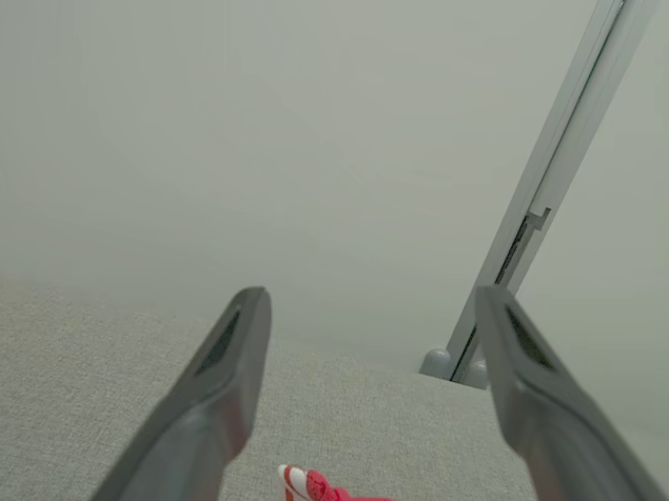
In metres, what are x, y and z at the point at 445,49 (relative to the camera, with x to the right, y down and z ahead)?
(0.143, -0.258, 0.656)

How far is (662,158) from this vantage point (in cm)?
68.1

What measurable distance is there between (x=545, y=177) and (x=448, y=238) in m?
0.161

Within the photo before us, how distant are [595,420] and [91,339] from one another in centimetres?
37.9

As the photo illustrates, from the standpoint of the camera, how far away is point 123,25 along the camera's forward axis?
65.9cm

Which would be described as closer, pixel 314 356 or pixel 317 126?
pixel 314 356

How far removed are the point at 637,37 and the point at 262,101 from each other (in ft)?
1.633

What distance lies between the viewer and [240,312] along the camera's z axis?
9.6cm

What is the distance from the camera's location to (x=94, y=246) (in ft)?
2.468

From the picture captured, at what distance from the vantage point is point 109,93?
686 mm

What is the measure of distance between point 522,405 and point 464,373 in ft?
2.490

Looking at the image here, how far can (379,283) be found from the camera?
758mm

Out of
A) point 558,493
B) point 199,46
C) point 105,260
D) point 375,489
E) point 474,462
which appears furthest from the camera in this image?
point 105,260

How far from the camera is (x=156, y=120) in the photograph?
0.694 metres

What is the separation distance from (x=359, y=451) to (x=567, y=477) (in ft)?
0.942

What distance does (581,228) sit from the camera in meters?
0.718

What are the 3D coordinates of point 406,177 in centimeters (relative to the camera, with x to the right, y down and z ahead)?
(10.0, -10.0, 70.8)

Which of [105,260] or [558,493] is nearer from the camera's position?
[558,493]

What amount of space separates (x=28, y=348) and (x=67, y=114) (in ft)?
1.450

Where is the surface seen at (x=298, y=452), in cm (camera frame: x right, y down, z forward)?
(-2.2, 12.5, 31.6)

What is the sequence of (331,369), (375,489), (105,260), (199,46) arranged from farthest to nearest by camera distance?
1. (105,260)
2. (199,46)
3. (331,369)
4. (375,489)

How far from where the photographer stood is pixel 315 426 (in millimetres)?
345
